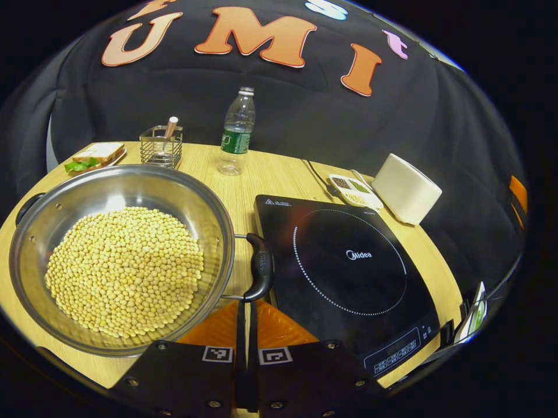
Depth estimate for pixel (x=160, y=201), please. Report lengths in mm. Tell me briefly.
In this image, the depth of pixel (x=160, y=201) is roughly 225 millimeters.

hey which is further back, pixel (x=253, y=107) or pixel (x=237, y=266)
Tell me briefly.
Measured from the camera, the farther of pixel (x=253, y=107) and pixel (x=237, y=266) is pixel (x=253, y=107).

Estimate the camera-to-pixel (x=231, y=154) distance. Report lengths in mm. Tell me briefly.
Pixel (x=231, y=154) lies at roughly 361 millimeters from the camera.

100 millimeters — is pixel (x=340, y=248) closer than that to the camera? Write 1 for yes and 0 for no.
0

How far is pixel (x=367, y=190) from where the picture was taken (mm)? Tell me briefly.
Relative to the camera, pixel (x=367, y=190) sits at a depth of 516 millimeters.

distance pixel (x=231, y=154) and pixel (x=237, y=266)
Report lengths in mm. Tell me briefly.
Measured in 3D, the distance from pixel (x=231, y=154) to pixel (x=237, y=266) is 259 millimeters.

